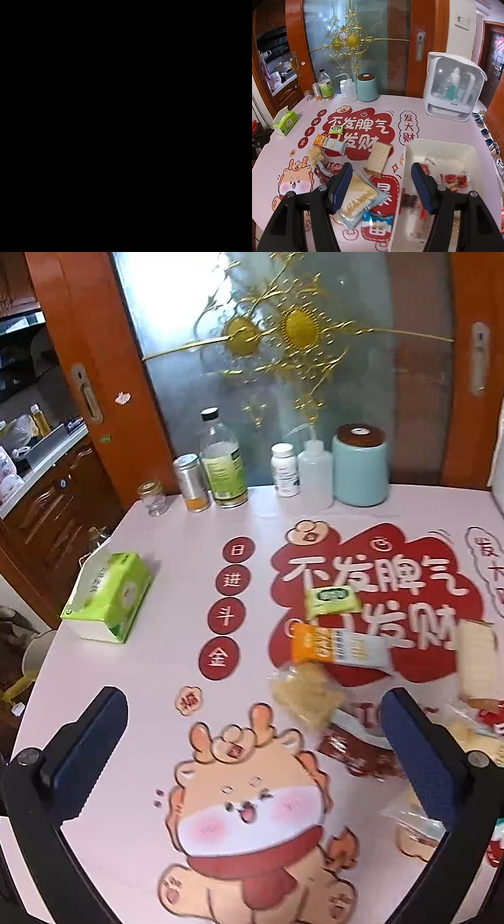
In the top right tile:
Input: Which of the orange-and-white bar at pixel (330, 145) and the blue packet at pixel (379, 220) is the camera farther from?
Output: orange-and-white bar
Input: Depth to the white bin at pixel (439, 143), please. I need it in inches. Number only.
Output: 12.4
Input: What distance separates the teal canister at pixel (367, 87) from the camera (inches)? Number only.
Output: 21.2
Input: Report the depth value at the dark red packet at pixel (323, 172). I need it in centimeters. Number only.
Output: 31.3
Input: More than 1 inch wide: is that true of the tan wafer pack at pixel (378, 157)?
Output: yes
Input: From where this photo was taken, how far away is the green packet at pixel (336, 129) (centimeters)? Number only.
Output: 44.9
